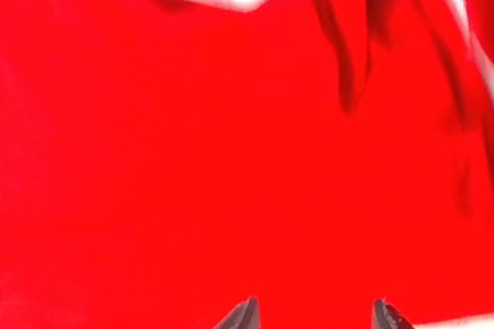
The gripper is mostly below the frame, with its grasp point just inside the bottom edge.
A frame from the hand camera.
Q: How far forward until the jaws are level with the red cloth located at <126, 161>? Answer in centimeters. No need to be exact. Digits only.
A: 17
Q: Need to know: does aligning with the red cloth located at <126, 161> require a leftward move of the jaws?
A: Yes
